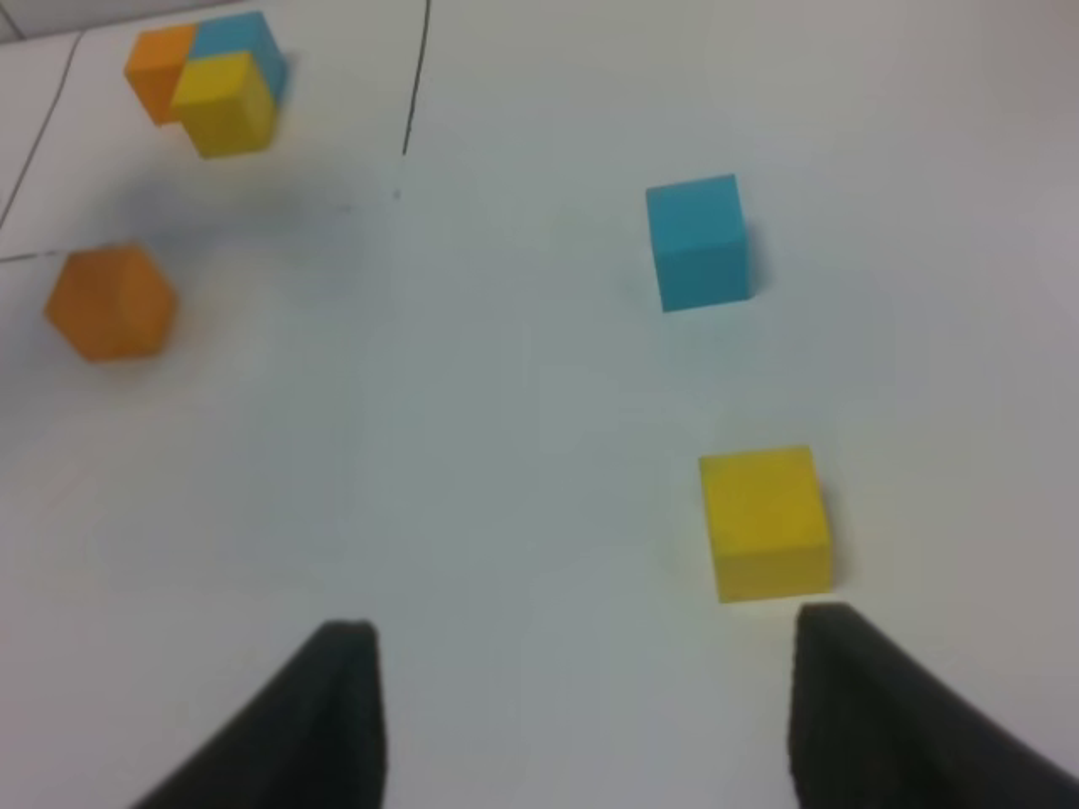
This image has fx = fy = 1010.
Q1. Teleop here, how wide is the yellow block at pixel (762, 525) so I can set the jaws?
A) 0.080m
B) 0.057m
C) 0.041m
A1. C

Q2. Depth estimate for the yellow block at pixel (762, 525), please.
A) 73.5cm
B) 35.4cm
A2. B

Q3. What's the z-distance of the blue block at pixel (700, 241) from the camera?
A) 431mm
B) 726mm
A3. A

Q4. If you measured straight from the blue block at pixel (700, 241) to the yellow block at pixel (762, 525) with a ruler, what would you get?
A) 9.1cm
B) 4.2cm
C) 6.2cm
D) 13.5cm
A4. D

